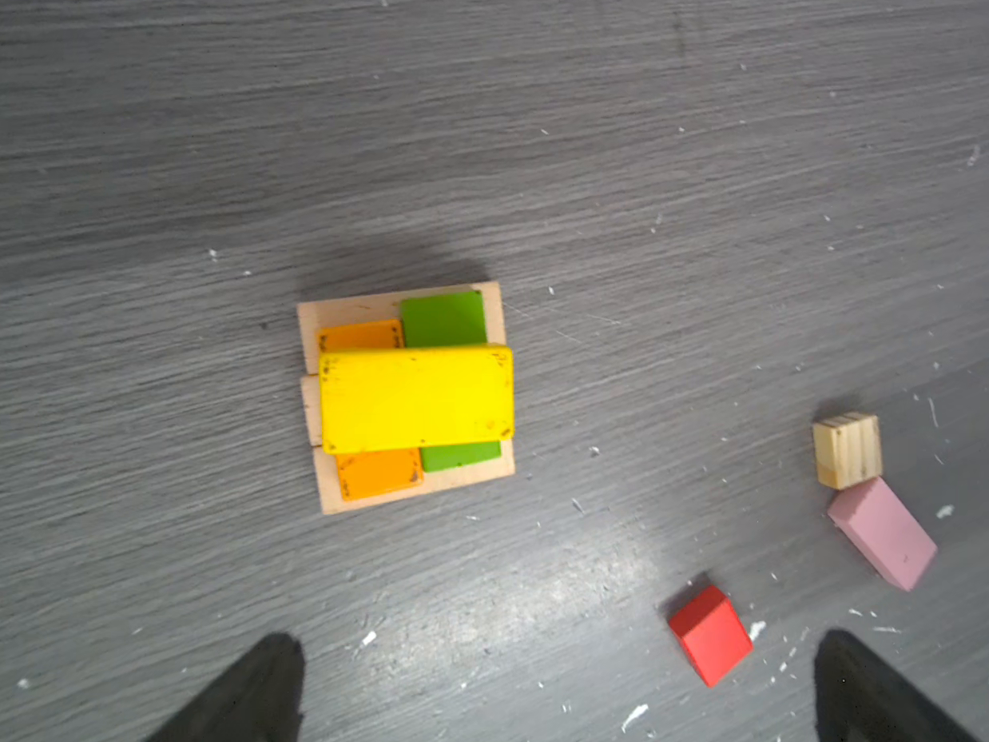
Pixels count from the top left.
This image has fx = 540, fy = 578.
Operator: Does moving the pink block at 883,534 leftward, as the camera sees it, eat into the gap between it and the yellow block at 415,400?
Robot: Yes
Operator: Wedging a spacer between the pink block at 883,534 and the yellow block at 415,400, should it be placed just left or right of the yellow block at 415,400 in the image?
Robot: Right
